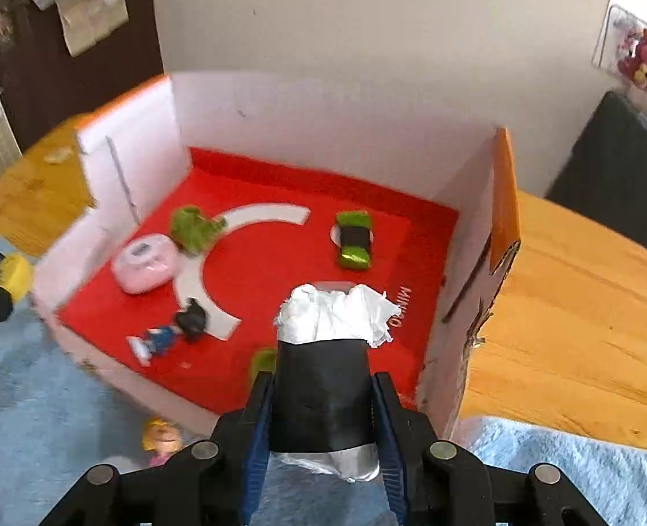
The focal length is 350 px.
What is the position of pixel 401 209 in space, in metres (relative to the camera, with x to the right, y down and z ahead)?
(0.057, -0.040, 0.254)

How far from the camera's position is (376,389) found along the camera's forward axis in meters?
0.103

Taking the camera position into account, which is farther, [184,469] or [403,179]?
[403,179]

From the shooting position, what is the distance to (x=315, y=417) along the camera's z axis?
9.7cm

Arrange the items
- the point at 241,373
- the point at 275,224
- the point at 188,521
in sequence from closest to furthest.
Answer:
the point at 188,521, the point at 241,373, the point at 275,224

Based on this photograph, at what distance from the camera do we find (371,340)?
122 mm

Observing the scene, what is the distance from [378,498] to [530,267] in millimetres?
193

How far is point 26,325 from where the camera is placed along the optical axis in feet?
0.647

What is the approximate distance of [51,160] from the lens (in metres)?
0.336

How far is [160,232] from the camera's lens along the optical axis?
24.7 centimetres

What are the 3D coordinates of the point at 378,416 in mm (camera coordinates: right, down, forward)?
(16, 44, 95)

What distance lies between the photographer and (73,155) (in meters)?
0.334

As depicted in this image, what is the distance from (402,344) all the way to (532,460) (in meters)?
0.102

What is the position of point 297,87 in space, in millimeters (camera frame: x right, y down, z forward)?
(-18, -128, 236)

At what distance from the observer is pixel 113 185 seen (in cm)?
22.1

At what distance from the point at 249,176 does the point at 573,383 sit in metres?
0.285

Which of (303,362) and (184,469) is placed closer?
(184,469)

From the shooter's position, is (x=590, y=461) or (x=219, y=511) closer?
(x=219, y=511)

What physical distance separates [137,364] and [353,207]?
0.183 m

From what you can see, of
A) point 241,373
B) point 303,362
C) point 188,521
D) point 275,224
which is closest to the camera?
point 188,521

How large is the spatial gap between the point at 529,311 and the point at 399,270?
0.317ft

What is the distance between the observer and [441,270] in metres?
0.224

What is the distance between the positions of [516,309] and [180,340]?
0.215 meters
